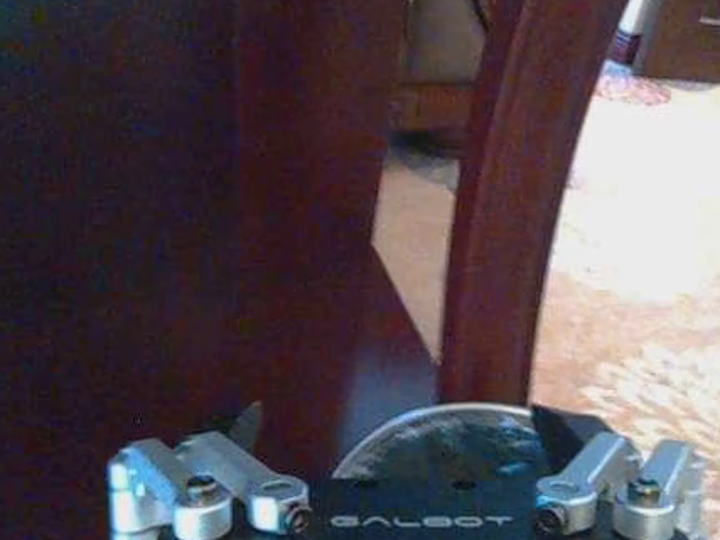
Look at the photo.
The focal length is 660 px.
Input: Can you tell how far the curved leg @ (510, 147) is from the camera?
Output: 410 mm
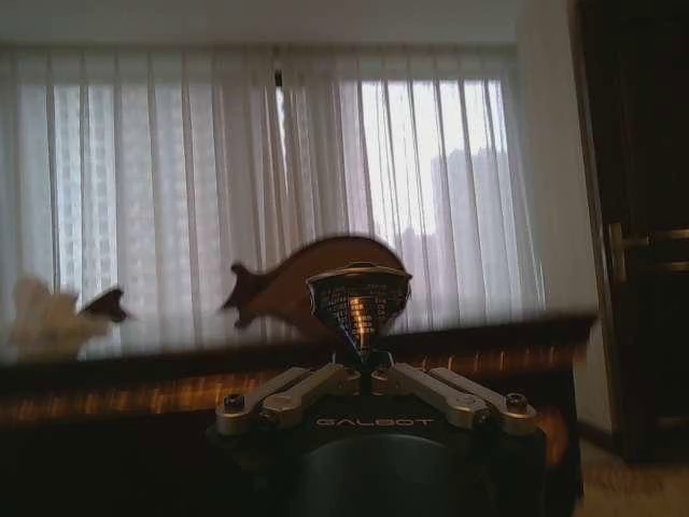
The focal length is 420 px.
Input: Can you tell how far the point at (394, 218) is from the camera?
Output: 2686 mm
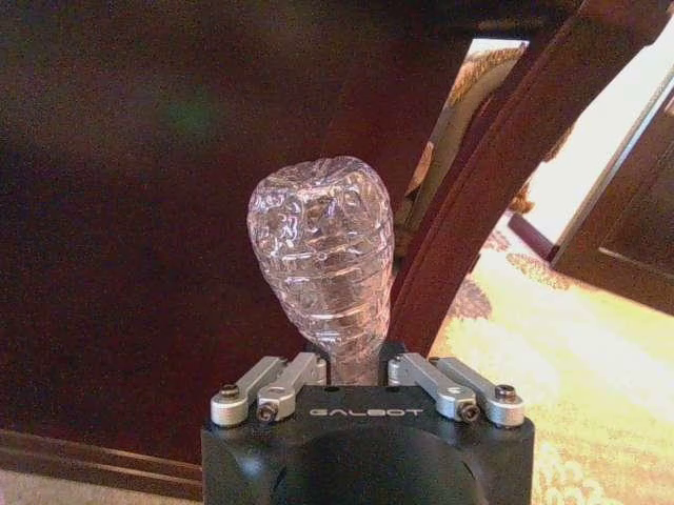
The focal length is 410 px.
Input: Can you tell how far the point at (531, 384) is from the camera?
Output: 1043 mm
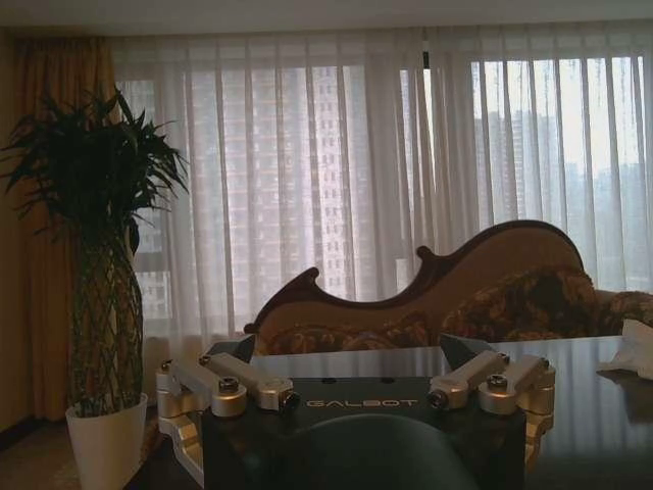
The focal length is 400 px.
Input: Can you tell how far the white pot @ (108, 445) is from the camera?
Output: 1671 mm
